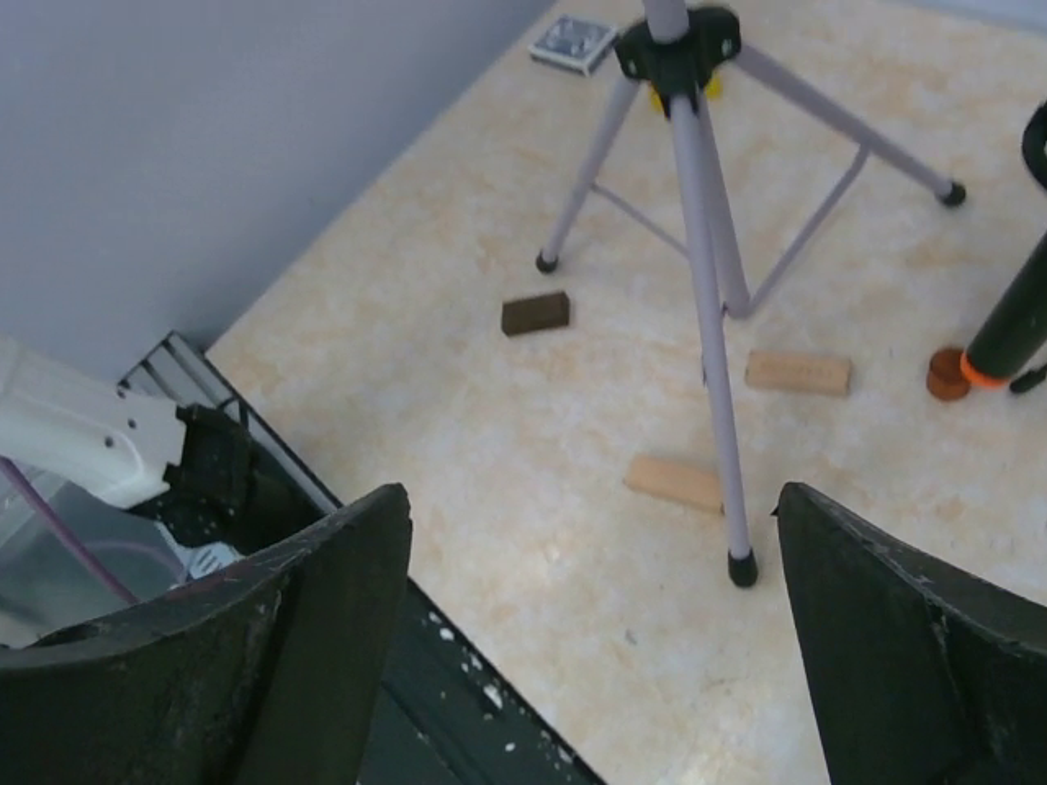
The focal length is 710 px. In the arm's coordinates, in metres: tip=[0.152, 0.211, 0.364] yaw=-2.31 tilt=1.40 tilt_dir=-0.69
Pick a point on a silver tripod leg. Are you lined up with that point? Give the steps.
Silver tripod leg: at (700, 180)
Where the gripper would land if lowered vertically: (758, 703)
Error right in the image ≈ 0.015 m, ignoring height (the point only appears left of the landing spot because of the viewpoint)
Error up in the image ≈ 0.221 m
Image right, in the arm's axes = (cos(yaw), sin(yaw)) = (cos(-2.31), sin(-2.31)) = (-0.674, -0.739)
Image up, in the arm's axes = (-sin(yaw), cos(yaw)) = (0.739, -0.674)
Move = error right × image right + error up × image up = 0.015 × (-0.674, -0.739) + 0.221 × (0.739, -0.674) = (0.153, -0.160) m
Goal = tip + move = (0.152, 0.211) + (0.153, -0.160) = (0.305, 0.051) m
Distance to move = √(0.153² + (-0.160)²) = 0.221 m
Lined up (within 0.02 m)? 0.221 ≥ 0.02, so no
